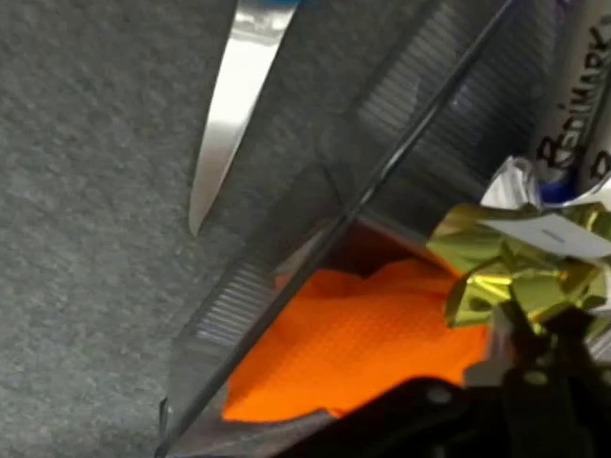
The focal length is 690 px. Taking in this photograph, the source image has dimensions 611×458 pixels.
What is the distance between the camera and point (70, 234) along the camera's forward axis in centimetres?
25.0

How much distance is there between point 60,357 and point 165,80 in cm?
12.0

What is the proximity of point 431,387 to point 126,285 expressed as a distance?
0.17m

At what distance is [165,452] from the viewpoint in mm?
233

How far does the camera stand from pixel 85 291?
0.26m

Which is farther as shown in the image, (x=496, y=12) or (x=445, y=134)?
(x=445, y=134)

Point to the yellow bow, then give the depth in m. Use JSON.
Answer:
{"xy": [533, 286], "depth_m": 0.151}

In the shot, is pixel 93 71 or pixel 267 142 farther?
pixel 267 142

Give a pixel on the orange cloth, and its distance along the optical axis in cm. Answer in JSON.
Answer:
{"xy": [354, 336], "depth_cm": 20.7}

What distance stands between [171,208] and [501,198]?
114 millimetres

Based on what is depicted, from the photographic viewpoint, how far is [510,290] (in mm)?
155

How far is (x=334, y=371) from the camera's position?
207mm

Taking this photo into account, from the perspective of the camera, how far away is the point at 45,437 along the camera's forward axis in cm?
30.2

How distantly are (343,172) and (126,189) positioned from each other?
7.4cm

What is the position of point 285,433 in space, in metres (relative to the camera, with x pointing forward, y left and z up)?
(0.241, 0.007, -0.071)

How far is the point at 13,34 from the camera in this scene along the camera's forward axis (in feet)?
0.69

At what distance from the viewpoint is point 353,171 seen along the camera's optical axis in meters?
0.26

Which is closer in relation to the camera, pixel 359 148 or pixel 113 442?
pixel 359 148

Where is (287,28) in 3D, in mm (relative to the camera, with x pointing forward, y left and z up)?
(223, 5, 62)
